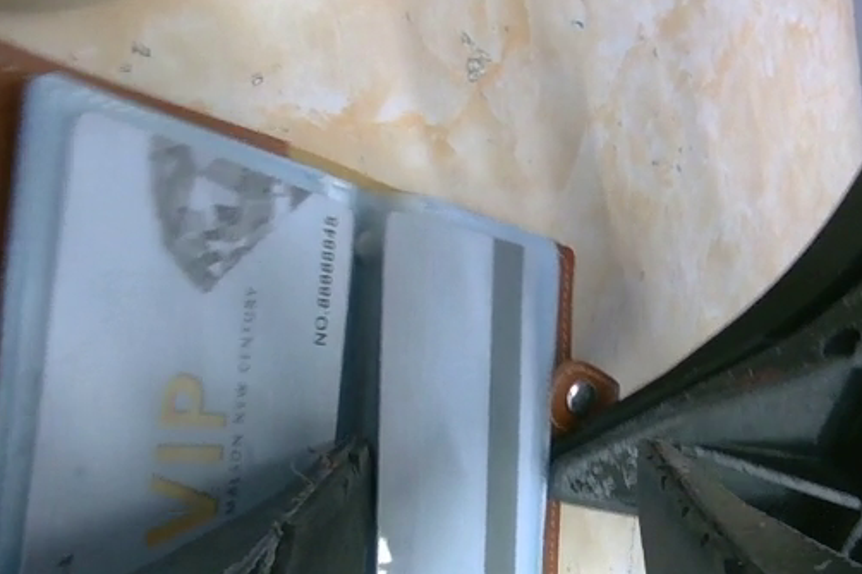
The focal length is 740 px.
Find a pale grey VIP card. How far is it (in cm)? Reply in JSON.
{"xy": [174, 299], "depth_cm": 11.4}
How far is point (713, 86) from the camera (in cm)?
31.7
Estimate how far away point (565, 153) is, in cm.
22.4
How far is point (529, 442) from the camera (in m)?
0.18
